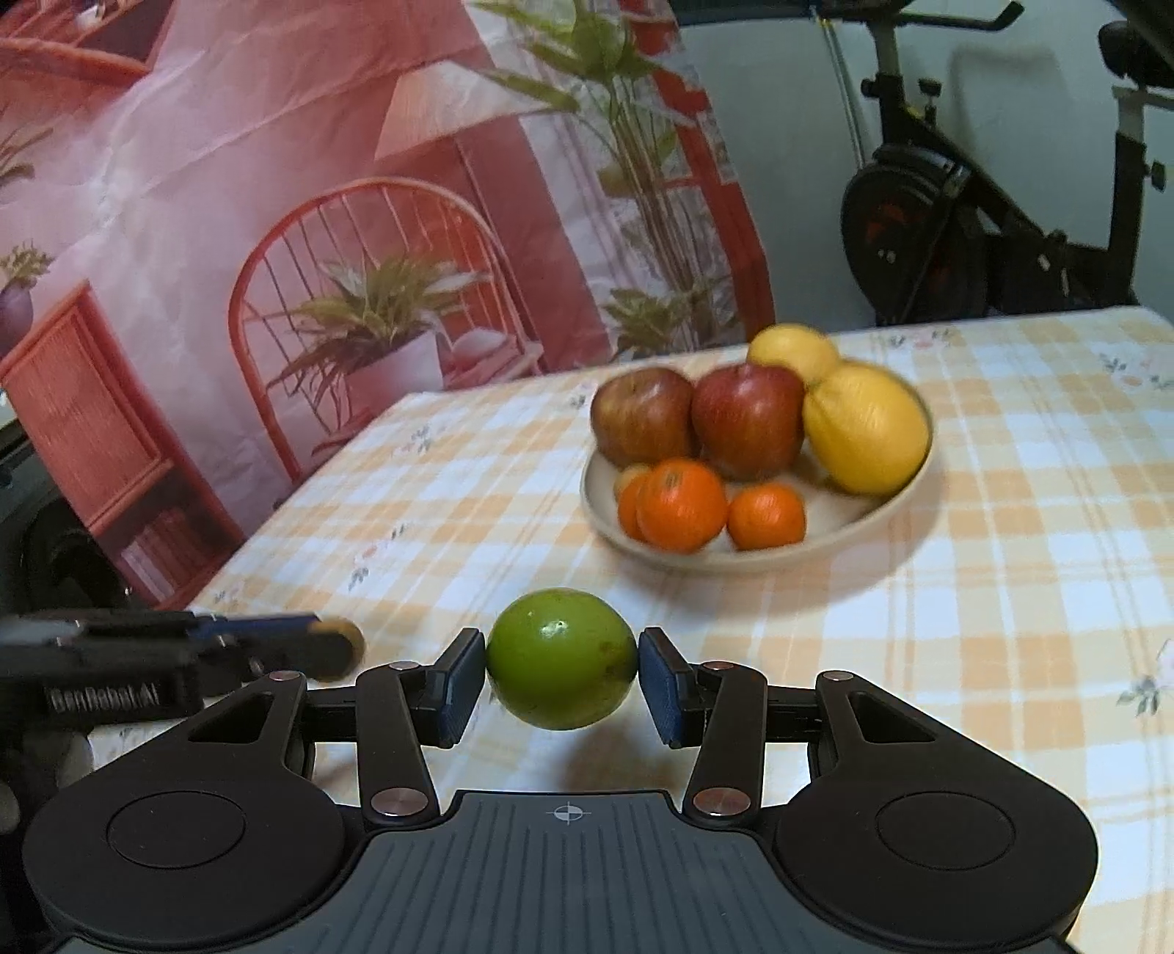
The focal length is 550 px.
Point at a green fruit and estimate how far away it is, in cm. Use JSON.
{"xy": [560, 654], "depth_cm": 13.4}
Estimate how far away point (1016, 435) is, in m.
0.220
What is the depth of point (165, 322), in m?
0.551
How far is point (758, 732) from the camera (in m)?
0.074
